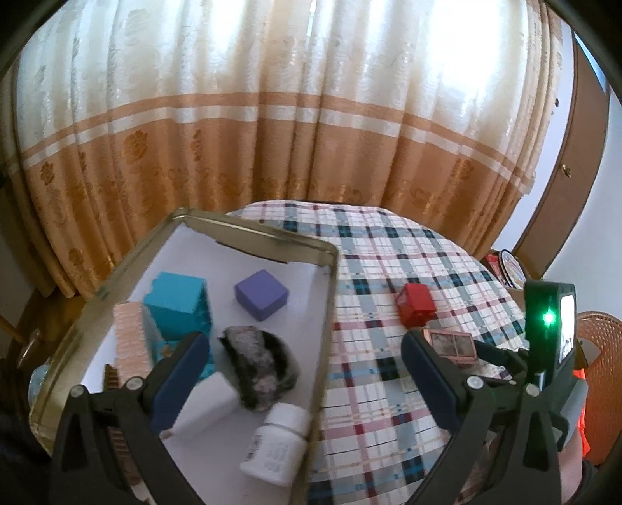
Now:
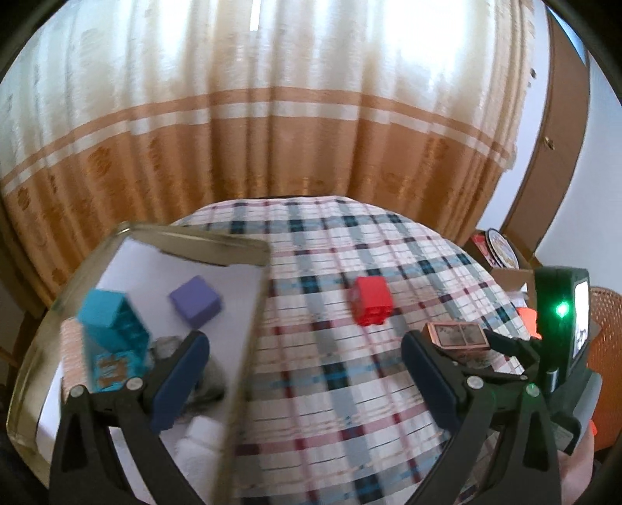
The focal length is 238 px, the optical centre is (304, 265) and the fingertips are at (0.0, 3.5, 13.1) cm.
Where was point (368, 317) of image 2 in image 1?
[413, 319]
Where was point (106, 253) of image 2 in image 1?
[159, 237]
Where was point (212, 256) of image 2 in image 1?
[272, 252]
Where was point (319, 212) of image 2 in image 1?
[364, 221]
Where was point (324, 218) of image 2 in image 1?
[369, 227]
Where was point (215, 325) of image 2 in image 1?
[281, 318]
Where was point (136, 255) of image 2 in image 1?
[192, 243]
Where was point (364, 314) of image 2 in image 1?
[409, 316]
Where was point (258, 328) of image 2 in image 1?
[329, 323]
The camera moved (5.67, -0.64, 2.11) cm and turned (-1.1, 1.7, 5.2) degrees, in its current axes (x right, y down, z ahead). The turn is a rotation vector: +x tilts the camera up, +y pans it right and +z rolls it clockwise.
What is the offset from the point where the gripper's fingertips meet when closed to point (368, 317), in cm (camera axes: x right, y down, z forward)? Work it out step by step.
Same point in image 1: (413, 319)
Lens distortion: too large to triangulate
Estimated depth ≈ 21.6 cm
Right of the camera ≈ 6.1 cm
Down from the camera ≈ 4.9 cm
From the fingertips = (right, down, depth) - fingertips = (6.1, 4.9, 21.6) - (0.0, 3.5, 13.1) = (6.1, 1.4, 8.5) cm
Between the fingers? no
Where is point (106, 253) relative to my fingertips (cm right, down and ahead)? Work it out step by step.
Same point in image 1: (159, 237)
Lens distortion: too large to triangulate
Estimated depth ≈ 20.3 cm
Right of the camera ≈ -22.7 cm
Down from the camera ≈ -1.4 cm
From the fingertips = (right, down, depth) - fingertips = (-22.7, -1.4, 20.3) - (0.0, 3.5, 13.1) = (-22.7, -4.9, 7.2) cm
Between the fingers? no
